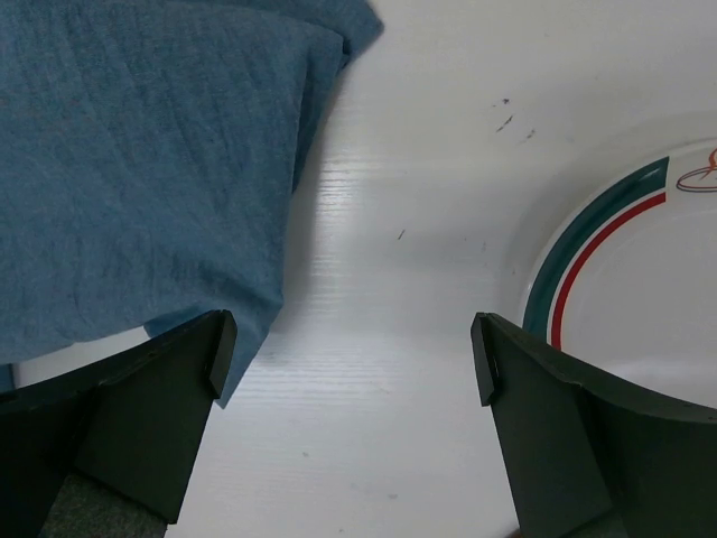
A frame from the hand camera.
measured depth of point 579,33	22 centimeters
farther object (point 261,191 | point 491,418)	point 491,418
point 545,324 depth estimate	25 centimeters
